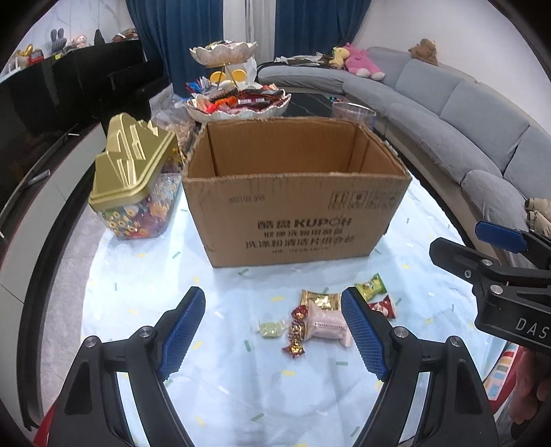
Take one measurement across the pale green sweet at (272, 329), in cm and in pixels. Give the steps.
Actual size ≈ 3.1 cm
Edge pixels: (258, 332), (285, 328)
Size in pixels = √((285 - 258)² + (332 - 328)²) = 27 px
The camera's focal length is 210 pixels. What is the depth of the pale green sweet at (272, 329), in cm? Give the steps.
Distance = focal length × actual size / size in pixels = 210 × 3.1 / 27 = 24.1 cm
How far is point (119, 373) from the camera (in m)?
0.177
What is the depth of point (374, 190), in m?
0.192
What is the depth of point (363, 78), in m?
1.515
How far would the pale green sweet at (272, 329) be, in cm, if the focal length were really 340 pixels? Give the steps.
Distance = focal length × actual size / size in pixels = 340 × 3.1 / 27 = 39.0 cm
